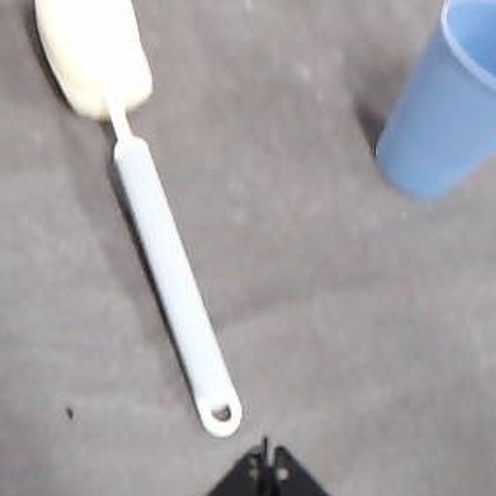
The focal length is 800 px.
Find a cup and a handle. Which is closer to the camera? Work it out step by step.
Cup: at (479, 108), depth: about 42.8 cm
Handle: at (212, 390), depth: about 38.5 cm
Depths: 38.5 < 42.8
Closer: handle
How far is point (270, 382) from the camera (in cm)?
40.7
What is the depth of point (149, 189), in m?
0.413
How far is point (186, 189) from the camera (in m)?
0.456
